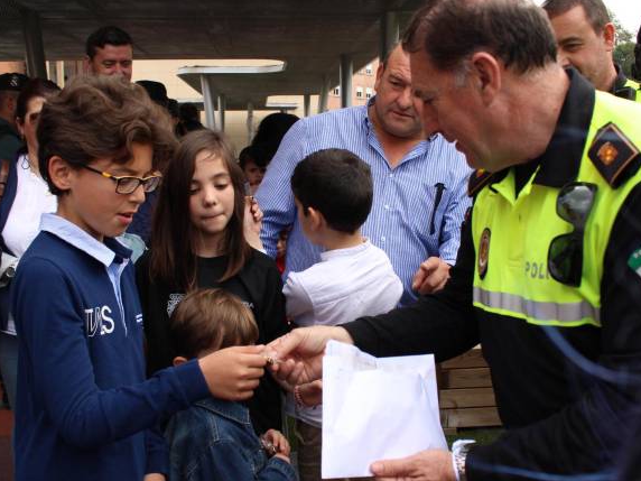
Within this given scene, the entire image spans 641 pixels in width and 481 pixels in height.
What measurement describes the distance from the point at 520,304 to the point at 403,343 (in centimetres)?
62

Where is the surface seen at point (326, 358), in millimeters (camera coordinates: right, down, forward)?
(17, 314, 1750)

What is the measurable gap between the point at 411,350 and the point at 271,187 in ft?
4.38

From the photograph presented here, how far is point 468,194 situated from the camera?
1.88 meters

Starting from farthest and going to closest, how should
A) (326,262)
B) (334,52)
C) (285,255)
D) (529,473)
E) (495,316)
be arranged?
(334,52) → (285,255) → (326,262) → (495,316) → (529,473)

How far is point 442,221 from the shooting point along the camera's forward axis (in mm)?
3046

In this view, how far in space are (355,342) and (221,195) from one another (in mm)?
956

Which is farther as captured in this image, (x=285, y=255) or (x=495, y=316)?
(x=285, y=255)

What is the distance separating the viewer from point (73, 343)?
1671mm

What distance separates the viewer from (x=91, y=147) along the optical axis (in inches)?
71.2

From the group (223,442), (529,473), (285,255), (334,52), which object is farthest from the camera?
(334,52)

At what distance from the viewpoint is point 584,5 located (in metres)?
3.21

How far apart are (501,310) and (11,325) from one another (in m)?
2.46

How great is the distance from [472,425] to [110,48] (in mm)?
3358

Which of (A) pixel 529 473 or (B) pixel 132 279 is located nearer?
(A) pixel 529 473

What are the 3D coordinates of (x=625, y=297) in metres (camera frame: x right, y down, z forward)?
(0.58, 0.11, 1.24)

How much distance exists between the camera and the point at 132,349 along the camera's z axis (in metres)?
1.95

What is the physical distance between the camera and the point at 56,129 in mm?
1843

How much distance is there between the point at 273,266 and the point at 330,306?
31cm

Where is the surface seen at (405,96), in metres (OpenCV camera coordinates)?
(0.39, -0.66, 3.00)

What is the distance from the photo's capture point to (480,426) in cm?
431

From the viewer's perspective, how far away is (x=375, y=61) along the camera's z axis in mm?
14292

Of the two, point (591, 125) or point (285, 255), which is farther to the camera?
point (285, 255)
